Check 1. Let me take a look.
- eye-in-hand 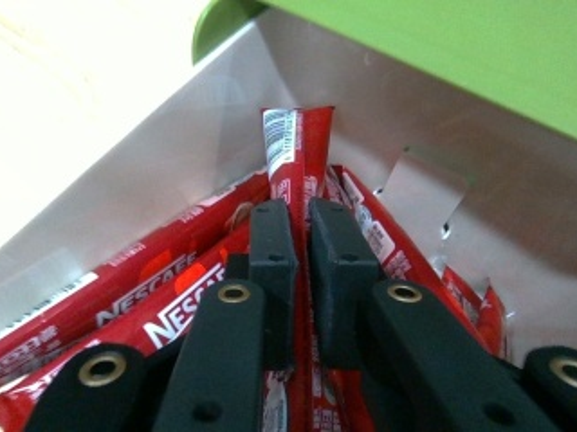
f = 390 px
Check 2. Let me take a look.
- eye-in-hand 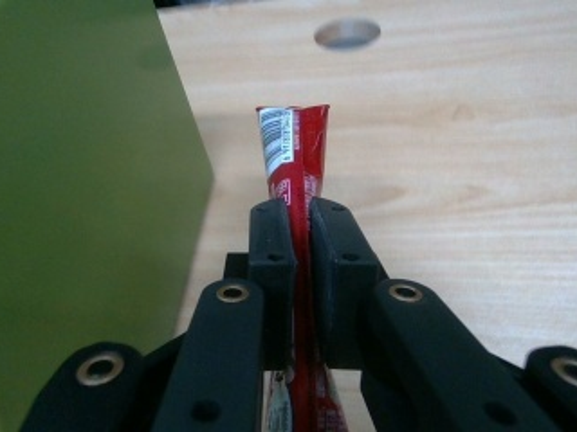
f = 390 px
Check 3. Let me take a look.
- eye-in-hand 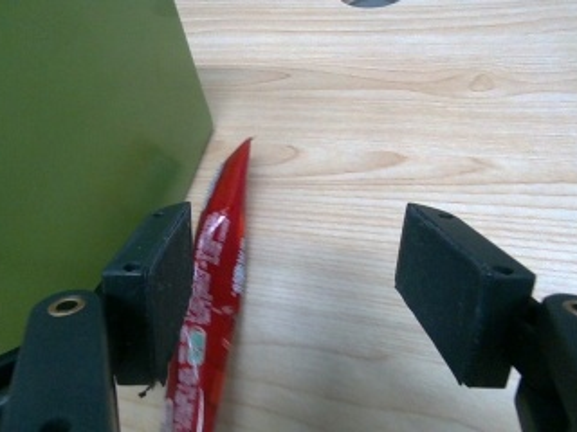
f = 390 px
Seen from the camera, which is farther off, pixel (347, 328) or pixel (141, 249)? Pixel (347, 328).
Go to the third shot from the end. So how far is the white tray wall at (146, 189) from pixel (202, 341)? 6.4 centimeters.
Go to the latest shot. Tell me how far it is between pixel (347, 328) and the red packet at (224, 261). 5.2 centimeters.
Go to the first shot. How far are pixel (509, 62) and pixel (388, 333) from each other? 7.3 centimeters.
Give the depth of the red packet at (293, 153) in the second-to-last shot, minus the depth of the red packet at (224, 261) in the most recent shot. -3.2 centimeters.
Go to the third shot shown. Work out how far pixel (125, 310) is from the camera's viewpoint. 6.8 centimeters.
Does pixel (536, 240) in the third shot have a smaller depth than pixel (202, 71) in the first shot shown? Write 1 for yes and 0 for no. 0
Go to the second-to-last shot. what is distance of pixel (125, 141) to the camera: 12.5 centimeters.
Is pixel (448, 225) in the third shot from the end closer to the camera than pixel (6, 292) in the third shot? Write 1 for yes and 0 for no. 0
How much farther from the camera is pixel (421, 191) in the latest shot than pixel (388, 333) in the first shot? 11.3 centimeters.
